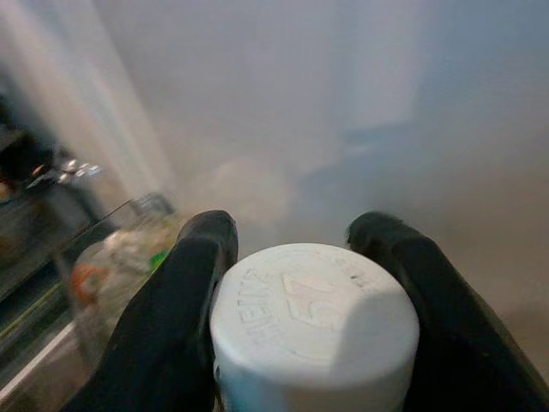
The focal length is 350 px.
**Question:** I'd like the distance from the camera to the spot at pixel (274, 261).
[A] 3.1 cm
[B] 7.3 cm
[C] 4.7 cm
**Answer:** [B]

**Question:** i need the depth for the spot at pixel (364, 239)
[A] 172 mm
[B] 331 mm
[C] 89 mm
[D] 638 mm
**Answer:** [C]

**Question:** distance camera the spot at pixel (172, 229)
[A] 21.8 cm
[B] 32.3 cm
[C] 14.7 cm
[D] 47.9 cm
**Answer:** [B]

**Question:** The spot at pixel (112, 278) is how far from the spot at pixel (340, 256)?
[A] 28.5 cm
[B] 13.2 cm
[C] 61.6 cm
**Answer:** [A]

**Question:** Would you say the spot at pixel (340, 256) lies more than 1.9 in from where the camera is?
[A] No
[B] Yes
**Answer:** [B]

